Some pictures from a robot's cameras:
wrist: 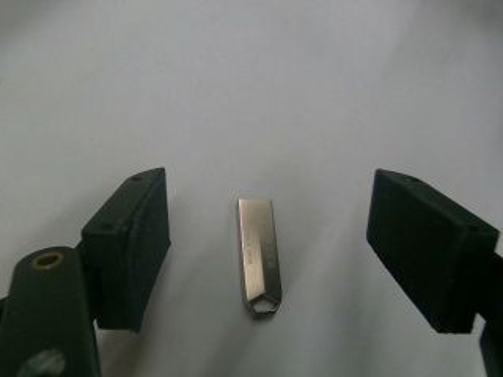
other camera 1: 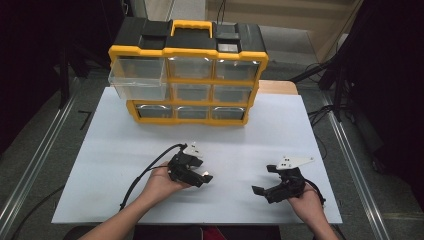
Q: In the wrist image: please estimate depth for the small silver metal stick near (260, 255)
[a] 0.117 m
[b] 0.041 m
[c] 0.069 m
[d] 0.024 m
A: a
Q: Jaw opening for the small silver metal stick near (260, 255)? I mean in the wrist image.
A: 0.012 m
